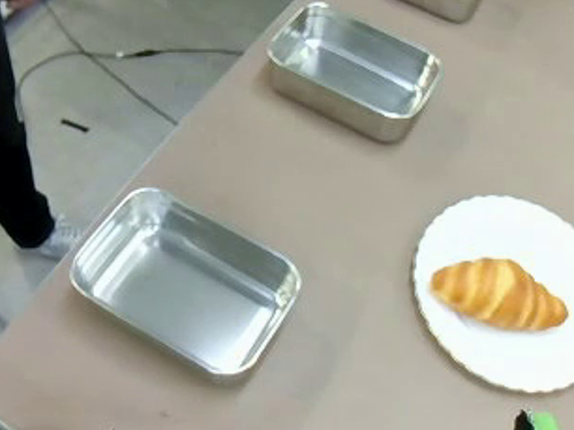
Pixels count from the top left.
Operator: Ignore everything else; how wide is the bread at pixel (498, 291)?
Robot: Approx. 0.066m
